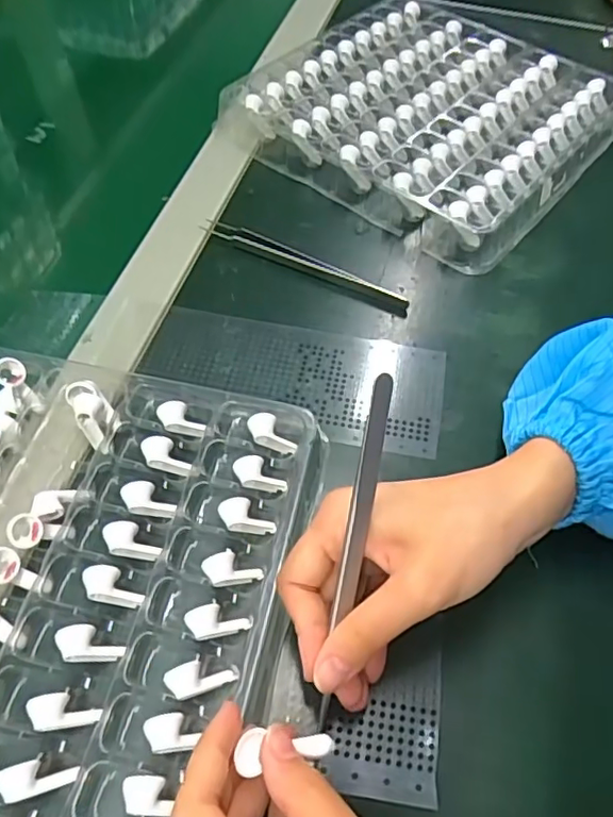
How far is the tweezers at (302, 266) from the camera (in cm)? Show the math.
Edge pixels: (213, 225), (407, 309)
Real size parallel to the image plane ≈ 14.4 cm
Size in pixels = √((407 - 213)² + (309 - 225)²) = 211 px
Focal length ≈ 620 px
Distance = focal length · real size / size in pixels = 620 · 14.4 / 211 = 42.3 cm
